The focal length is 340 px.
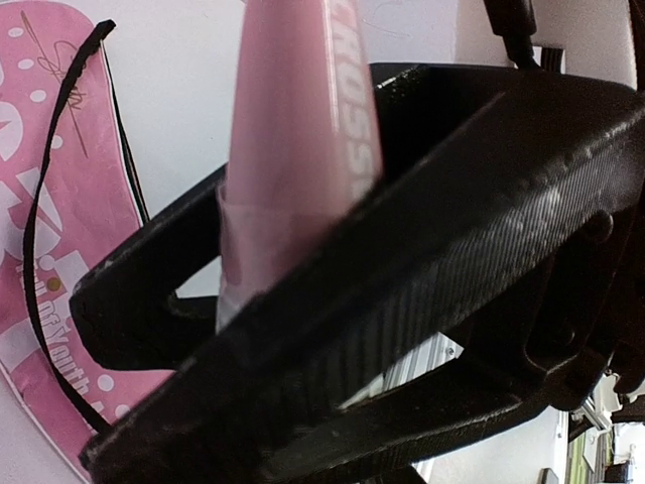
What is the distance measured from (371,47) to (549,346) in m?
0.685

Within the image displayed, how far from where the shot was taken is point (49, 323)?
0.196m

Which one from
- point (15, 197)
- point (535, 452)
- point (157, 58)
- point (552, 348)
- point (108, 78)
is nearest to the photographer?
point (552, 348)

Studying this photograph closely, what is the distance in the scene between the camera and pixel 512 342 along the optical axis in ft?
0.198

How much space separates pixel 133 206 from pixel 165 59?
0.258 metres

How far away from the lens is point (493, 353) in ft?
0.210

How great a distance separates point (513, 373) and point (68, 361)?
256 millimetres

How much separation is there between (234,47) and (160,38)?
128mm

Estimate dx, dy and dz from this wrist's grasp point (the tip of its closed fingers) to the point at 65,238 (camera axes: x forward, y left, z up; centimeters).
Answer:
(13.7, 20.2, 5.1)

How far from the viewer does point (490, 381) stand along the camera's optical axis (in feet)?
0.207

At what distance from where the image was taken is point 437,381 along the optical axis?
0.062 metres

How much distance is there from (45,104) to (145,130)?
11.9 cm

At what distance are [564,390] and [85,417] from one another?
257 mm

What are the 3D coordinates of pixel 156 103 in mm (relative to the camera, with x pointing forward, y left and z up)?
(365, 189, 161)

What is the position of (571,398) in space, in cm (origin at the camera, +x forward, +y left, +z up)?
(6.0, -6.3, -3.9)

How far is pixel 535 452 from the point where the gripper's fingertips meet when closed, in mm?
650

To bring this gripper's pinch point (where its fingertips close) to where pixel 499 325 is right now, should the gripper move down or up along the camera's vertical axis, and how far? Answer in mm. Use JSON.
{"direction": "up", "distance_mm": 34}

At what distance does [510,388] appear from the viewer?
61 mm

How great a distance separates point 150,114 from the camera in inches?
13.93

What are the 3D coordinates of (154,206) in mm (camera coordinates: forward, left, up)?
(311, 154, 29)

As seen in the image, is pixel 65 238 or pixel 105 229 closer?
pixel 65 238

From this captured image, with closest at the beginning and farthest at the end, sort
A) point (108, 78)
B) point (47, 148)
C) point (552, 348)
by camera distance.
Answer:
point (552, 348)
point (47, 148)
point (108, 78)

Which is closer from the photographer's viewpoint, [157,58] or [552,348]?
[552,348]

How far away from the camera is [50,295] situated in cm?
20.5

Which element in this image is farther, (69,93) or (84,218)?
(69,93)

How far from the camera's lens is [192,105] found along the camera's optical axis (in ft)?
1.295

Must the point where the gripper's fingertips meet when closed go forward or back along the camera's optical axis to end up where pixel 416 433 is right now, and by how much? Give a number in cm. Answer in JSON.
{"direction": "back", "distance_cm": 4.0}
